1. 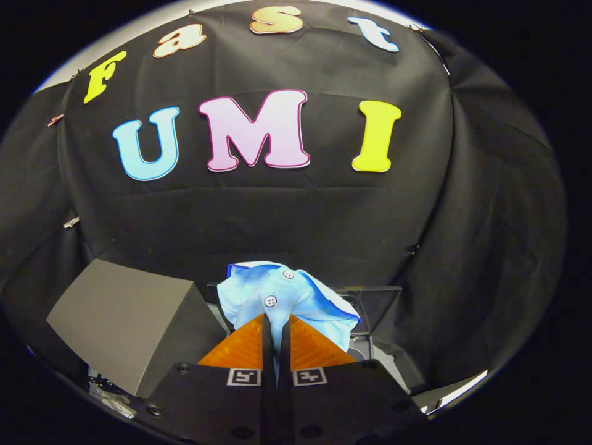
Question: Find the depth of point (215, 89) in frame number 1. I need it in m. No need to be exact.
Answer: 0.51 metres

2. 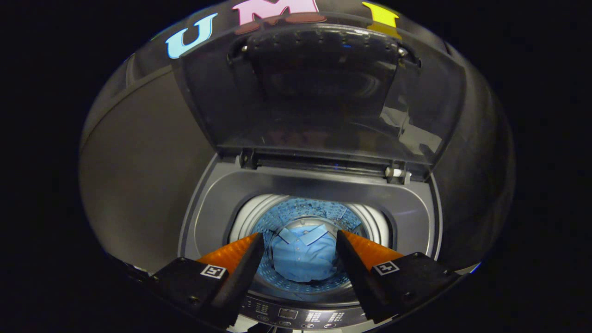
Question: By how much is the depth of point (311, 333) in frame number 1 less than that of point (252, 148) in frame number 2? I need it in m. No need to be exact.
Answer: 0.14 metres

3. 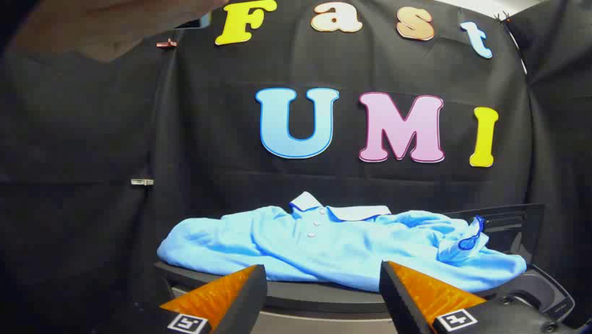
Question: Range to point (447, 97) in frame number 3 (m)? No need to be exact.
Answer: 0.86 metres

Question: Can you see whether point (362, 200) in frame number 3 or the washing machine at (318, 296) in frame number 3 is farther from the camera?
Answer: Point (362, 200) in frame number 3

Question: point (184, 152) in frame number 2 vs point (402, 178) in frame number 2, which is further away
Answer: Point (184, 152) in frame number 2

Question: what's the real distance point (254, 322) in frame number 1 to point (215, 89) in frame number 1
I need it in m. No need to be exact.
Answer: 0.76 metres

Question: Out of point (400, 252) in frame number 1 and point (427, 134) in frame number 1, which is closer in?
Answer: Point (427, 134) in frame number 1

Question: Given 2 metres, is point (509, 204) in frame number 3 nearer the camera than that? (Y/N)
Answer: Y

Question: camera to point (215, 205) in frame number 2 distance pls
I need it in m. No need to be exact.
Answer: 0.23 metres

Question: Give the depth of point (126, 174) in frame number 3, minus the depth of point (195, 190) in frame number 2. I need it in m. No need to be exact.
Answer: 0.62 metres

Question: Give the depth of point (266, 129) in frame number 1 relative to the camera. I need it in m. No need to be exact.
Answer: 0.60 metres

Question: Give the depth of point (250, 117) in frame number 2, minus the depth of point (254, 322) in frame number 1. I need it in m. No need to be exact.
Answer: 0.07 metres

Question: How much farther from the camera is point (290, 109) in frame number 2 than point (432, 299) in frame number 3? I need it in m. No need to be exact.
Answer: 0.09 metres

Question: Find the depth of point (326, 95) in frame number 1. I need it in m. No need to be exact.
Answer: 0.54 metres

